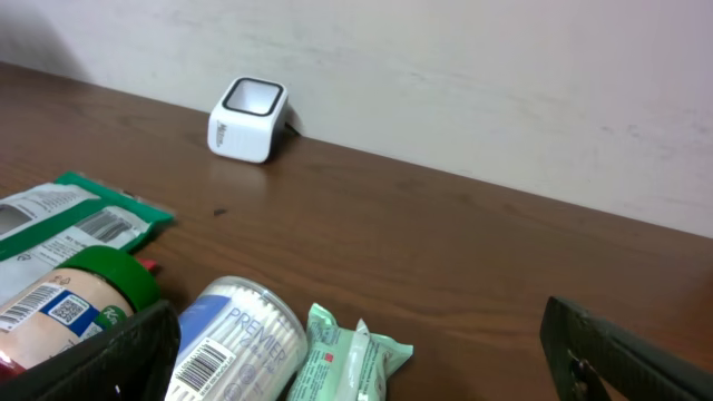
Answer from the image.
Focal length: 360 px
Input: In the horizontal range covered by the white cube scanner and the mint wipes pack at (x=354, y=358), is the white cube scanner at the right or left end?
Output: left
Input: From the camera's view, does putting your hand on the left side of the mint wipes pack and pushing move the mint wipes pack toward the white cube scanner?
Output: no
